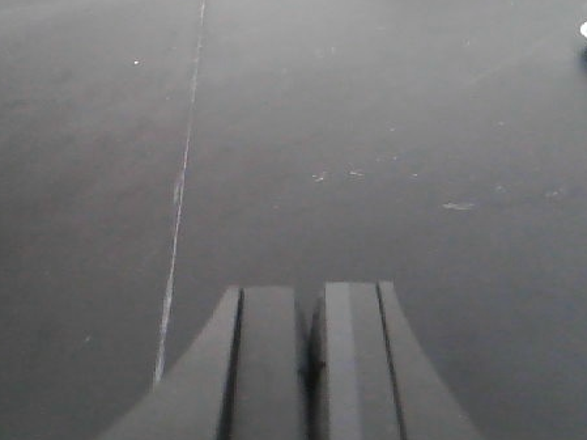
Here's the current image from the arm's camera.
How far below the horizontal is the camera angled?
40 deg.
